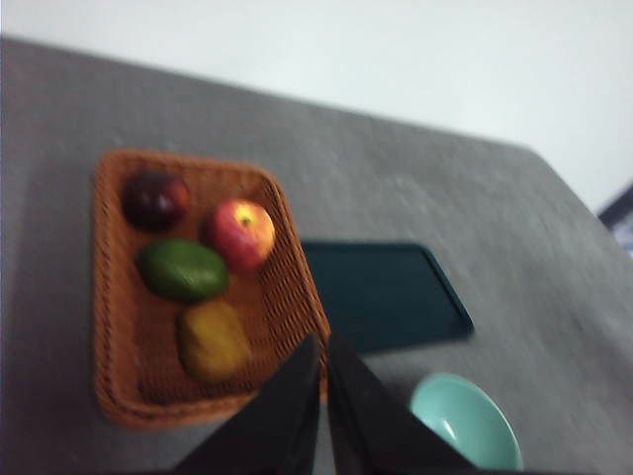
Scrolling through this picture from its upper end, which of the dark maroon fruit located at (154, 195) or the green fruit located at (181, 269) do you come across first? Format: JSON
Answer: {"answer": "the dark maroon fruit"}
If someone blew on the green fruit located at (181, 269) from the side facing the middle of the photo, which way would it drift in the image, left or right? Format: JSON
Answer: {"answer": "left"}
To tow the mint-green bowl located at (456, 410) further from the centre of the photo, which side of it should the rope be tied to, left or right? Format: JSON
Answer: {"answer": "right"}
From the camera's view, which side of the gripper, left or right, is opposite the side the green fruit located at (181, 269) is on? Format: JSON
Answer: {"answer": "right"}
